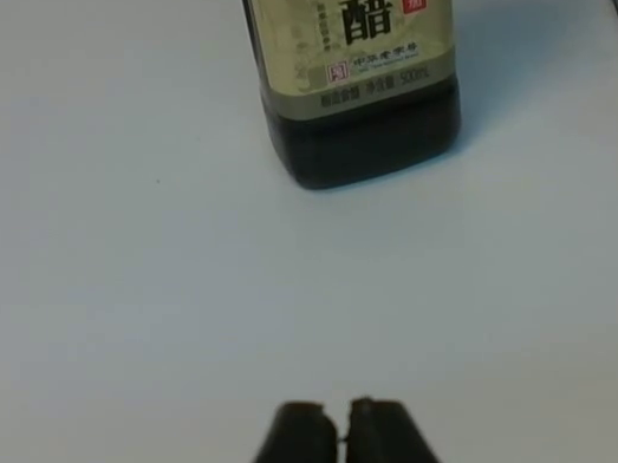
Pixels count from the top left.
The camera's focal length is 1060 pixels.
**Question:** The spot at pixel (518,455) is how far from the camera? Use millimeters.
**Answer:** 283

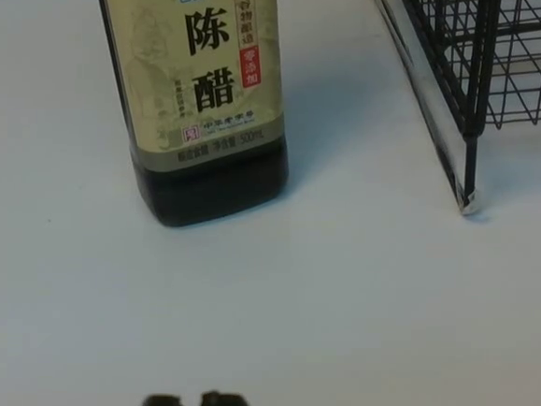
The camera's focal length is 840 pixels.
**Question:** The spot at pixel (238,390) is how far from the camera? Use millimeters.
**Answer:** 299

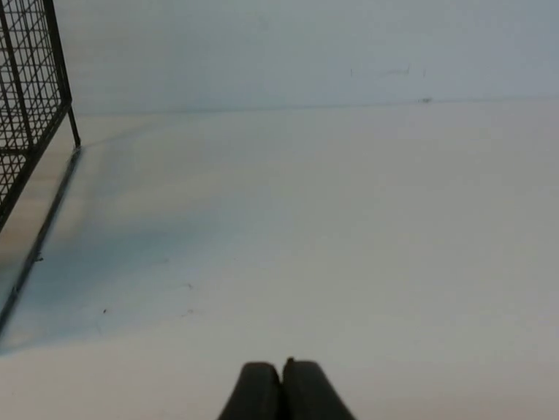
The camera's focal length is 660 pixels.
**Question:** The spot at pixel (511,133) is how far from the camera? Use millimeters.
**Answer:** 547

